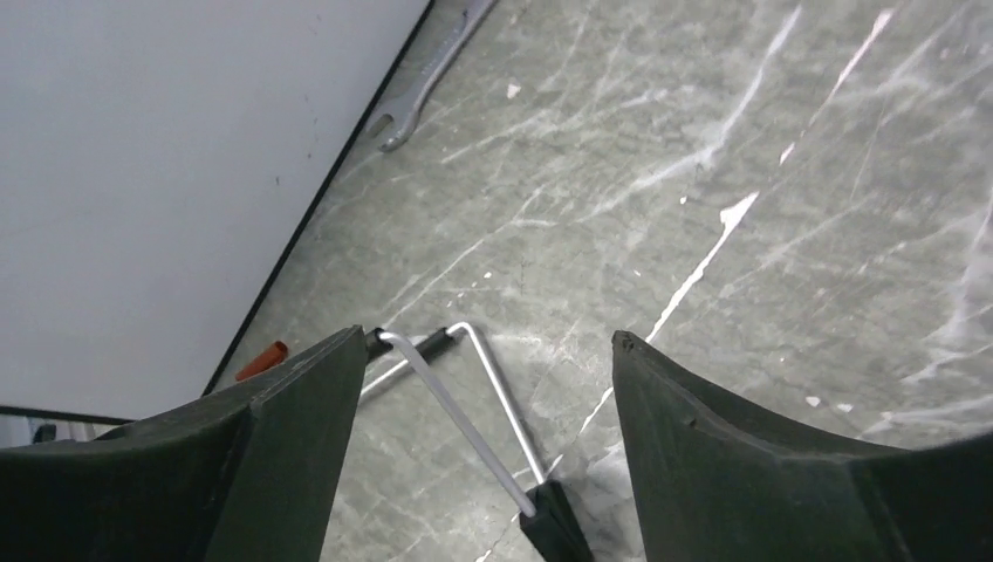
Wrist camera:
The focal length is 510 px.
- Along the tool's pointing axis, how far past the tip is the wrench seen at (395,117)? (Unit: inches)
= 10.5
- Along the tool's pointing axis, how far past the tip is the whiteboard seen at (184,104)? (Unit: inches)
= 8.2
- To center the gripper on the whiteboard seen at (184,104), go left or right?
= left
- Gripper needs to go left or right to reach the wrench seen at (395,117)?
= left
